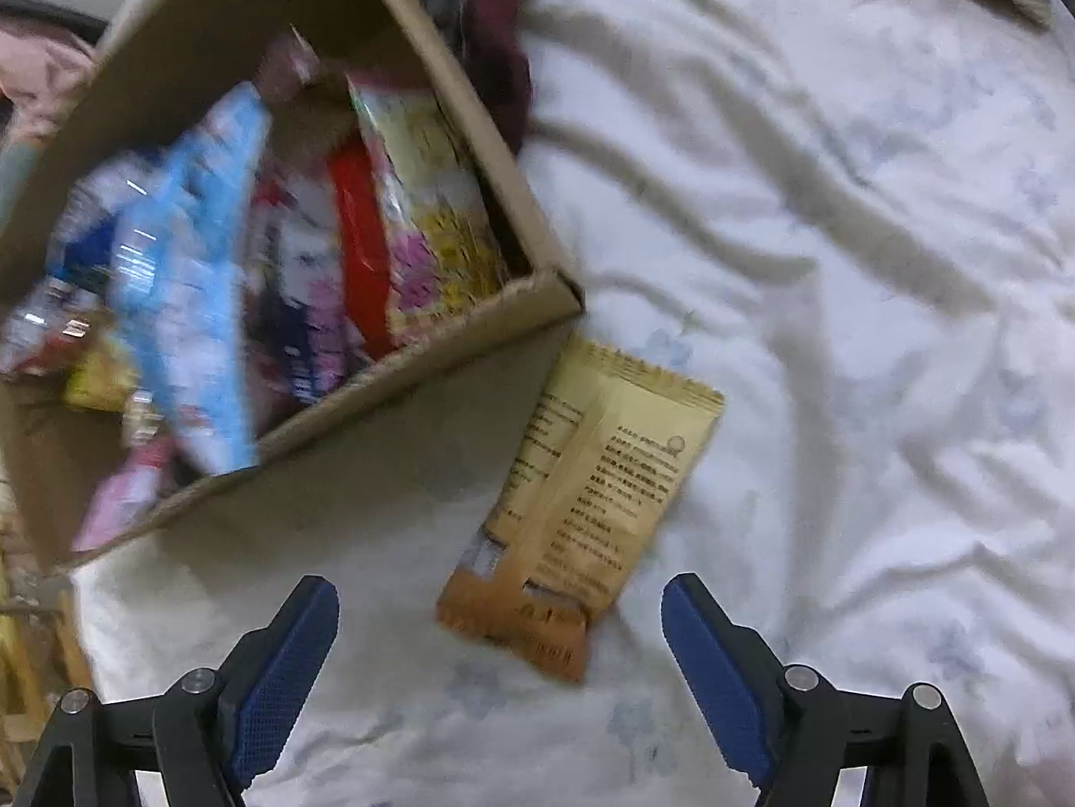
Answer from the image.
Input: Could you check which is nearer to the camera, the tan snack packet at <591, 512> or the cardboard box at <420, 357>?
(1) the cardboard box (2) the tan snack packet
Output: 1
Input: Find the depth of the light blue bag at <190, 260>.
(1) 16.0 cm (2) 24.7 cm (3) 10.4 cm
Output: 3
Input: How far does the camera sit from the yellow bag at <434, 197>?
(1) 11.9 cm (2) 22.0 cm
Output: 1
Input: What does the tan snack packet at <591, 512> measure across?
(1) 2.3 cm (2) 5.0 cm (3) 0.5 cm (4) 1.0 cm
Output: 2
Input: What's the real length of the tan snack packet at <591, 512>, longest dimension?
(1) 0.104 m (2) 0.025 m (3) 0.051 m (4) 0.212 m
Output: 1
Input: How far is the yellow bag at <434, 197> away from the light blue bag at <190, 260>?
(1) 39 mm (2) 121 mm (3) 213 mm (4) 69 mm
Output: 4
